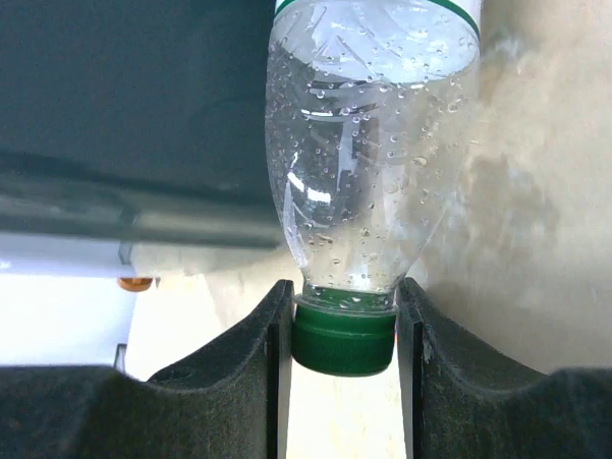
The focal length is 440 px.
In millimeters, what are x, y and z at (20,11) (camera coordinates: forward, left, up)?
(130, 78, 60)

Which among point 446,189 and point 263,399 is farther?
point 446,189

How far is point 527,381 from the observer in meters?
0.07

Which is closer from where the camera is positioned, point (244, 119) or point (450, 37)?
point (450, 37)

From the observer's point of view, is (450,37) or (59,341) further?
(59,341)

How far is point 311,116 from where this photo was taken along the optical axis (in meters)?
0.11

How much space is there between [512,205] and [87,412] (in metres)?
0.11

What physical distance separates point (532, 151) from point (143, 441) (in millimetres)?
110

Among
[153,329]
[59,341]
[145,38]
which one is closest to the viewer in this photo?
[145,38]

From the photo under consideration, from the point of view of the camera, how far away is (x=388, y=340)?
0.12 metres

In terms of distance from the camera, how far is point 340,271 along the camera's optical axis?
11.6 centimetres

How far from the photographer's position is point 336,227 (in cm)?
11.3

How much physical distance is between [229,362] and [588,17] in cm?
11.5

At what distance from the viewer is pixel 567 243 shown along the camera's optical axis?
9.9 centimetres

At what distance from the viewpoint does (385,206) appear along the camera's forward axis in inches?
4.33

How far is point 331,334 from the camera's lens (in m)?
0.12

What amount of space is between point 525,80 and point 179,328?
397 millimetres

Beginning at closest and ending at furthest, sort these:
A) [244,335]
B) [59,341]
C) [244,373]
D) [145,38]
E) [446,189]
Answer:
[244,373], [244,335], [446,189], [145,38], [59,341]

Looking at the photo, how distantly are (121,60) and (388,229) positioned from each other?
0.325 ft

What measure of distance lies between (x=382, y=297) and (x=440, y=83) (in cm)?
5.7

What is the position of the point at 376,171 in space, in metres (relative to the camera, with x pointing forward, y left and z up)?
(0.107, -0.017, 0.014)

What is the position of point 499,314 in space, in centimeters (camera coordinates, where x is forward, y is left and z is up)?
(11.3, -5.2, -2.3)

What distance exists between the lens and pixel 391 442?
0.14 m
